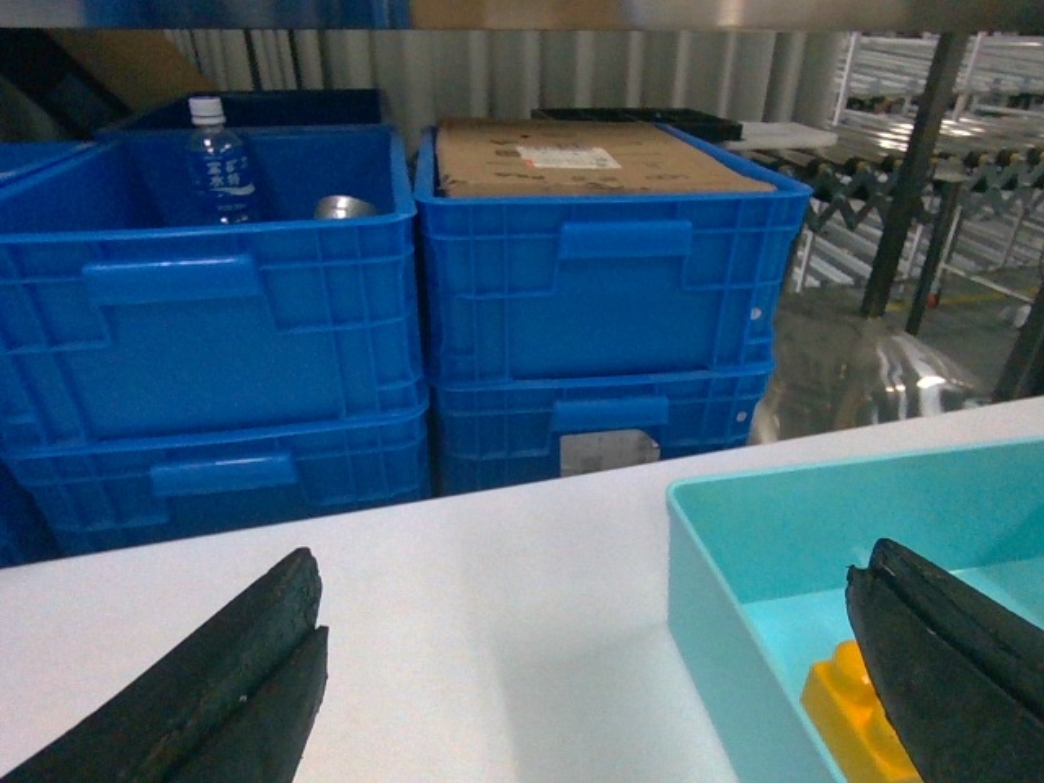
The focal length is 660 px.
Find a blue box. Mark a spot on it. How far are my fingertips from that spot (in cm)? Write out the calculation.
Where the fingertips would meet: pixel (594, 558), depth ≈ 10.0 cm
Blue box: pixel (548, 286), depth ≈ 53.5 cm
Forward = object depth - fingertip depth = 53.5 - 10.0 = 43.5 cm
Right of the fingertips ≈ 0.0 cm
Down from the fingertips ≈ -12.3 cm
Straight-line distance = √(forward² + right² + down²) = √(43.5² + 0.0² + (-12.3)²) = 45.2 cm
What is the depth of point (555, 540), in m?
0.474
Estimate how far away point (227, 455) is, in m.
0.505
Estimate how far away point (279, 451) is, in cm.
51.2
